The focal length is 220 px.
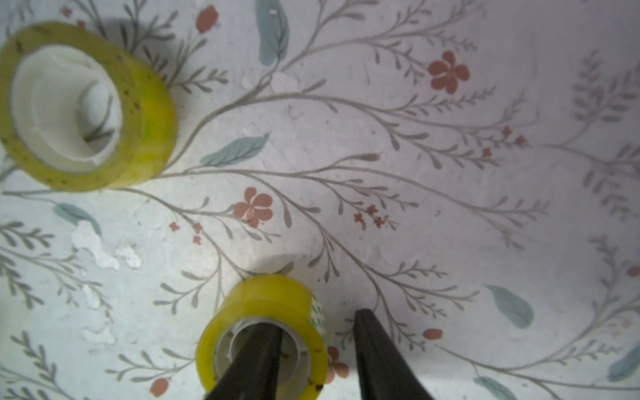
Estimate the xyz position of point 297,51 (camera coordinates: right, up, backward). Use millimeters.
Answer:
(-7, 51, -84)

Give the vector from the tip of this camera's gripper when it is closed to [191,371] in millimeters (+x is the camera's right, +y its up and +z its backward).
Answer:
(-58, -24, -7)

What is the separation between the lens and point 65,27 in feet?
0.220

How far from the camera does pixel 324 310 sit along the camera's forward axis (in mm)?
98

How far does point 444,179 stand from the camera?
0.295 ft

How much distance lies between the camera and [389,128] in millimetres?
88

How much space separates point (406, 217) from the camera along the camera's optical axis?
9.2 centimetres

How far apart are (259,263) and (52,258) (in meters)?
0.088

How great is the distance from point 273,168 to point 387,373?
2.89 inches

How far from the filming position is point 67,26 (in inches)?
2.64

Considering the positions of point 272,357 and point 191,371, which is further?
point 191,371

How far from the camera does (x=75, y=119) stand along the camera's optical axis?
8.5cm

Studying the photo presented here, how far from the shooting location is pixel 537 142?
8.8 centimetres

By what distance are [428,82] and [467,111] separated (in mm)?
19

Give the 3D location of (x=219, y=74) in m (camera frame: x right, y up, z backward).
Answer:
(-0.037, 0.043, -0.086)

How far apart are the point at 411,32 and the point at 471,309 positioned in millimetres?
109

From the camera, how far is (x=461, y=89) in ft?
0.280

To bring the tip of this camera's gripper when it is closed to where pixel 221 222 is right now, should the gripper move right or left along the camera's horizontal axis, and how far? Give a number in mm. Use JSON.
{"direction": "left", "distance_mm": 40}

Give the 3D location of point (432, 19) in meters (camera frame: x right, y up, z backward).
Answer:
(0.043, 0.061, -0.082)

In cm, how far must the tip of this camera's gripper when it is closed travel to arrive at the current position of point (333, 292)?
1.4

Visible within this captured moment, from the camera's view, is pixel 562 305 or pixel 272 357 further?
pixel 562 305

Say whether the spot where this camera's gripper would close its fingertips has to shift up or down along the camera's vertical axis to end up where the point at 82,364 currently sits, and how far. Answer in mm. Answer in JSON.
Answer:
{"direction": "down", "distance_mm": 21}

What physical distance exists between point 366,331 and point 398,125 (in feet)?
0.238

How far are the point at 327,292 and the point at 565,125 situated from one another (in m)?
0.113
